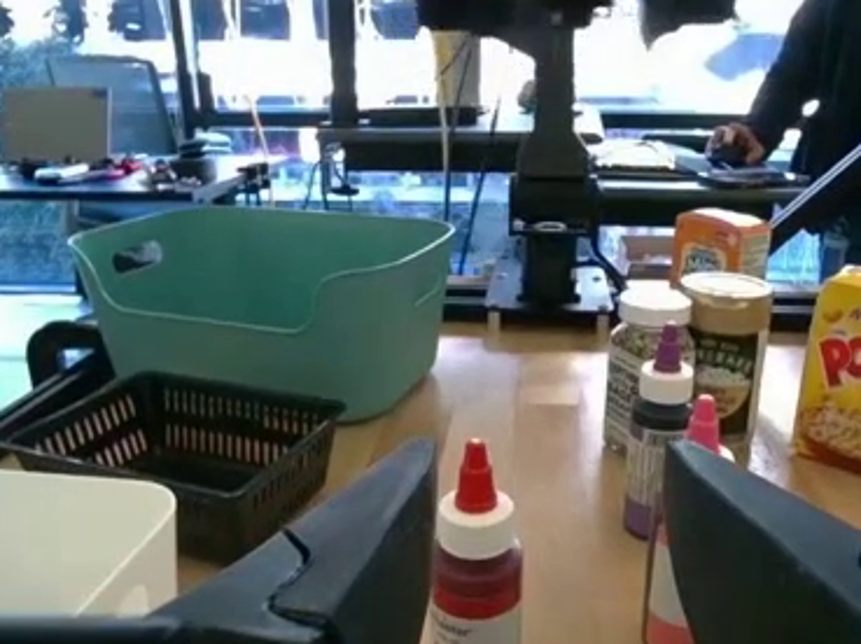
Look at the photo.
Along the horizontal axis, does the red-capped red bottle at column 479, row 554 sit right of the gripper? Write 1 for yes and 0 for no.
0

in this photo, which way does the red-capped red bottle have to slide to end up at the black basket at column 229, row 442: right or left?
left

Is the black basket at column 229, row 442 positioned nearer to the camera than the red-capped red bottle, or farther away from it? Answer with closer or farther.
farther

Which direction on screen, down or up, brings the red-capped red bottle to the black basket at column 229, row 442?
up

